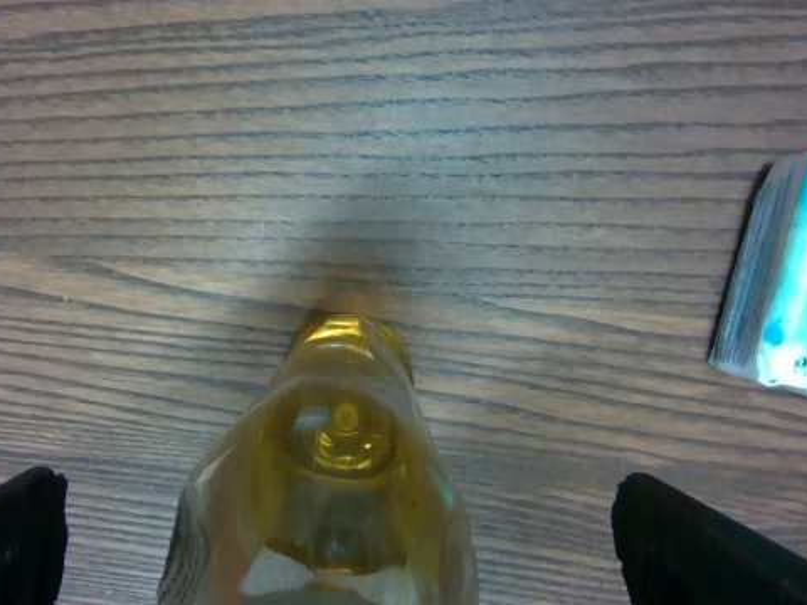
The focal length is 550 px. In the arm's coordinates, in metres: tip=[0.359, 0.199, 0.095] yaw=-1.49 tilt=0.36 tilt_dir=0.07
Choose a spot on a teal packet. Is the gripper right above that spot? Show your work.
Teal packet: at (804, 341)
Going straight down, the gripper lands at: (353, 376)
Error right in the image ≈ 0.138 m
Error up in the image ≈ 0.018 m
Image right, in the arm's axes = (cos(yaw), sin(yaw)) = (cos(-1.49), sin(-1.49)) = (0.081, -0.997)
Image up, in the arm's axes = (-sin(yaw), cos(yaw)) = (0.997, 0.081)
Move = error right × image right + error up × image up = 0.138 × (0.081, -0.997) + 0.018 × (0.997, 0.081) = (0.029, -0.136) m
Goal = tip + move = (0.359, 0.199) + (0.029, -0.136) = (0.388, 0.063) m
Distance to move = √(0.029² + (-0.136)²) = 0.139 m
Lined up (within 0.02 m)? 0.139 ≥ 0.02, so no
